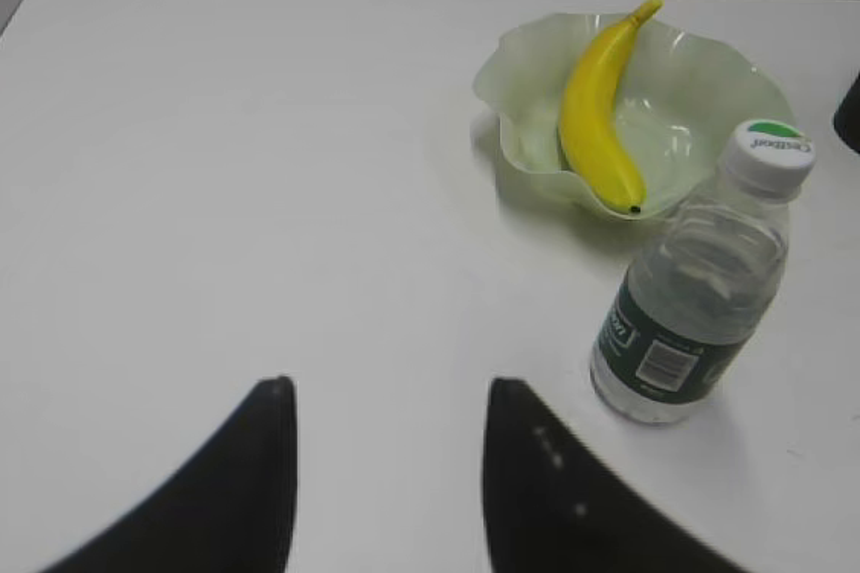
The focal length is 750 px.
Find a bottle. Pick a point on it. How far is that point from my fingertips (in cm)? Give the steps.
Where the fingertips would meet: at (389, 452), depth ≈ 12.0 cm
Bottle: at (688, 297), depth ≈ 32.9 cm
Forward = object depth - fingertip depth = 32.9 - 12.0 = 20.9 cm
Right of the fingertips ≈ 13.5 cm
Down from the fingertips ≈ -0.6 cm
Total distance = √(forward² + right² + down²) = √(20.9² + 13.5² + (-0.6)²) = 24.9 cm
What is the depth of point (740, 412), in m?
0.406
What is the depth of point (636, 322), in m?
0.357
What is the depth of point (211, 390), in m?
0.402
